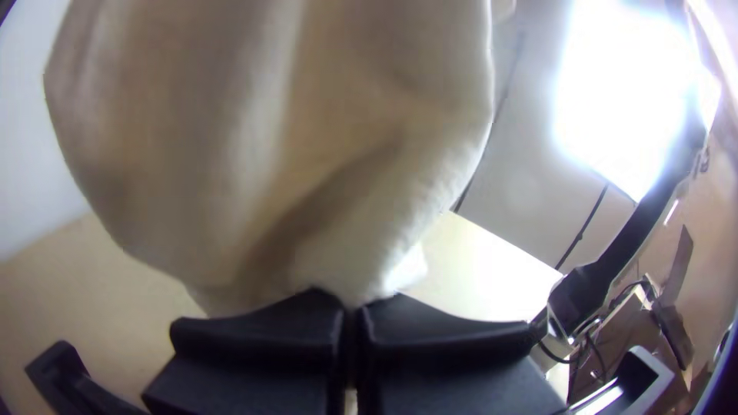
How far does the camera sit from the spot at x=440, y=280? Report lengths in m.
0.377
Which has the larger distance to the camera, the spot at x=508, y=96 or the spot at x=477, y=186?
spot at x=477, y=186
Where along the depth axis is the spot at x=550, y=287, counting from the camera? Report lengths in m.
0.409
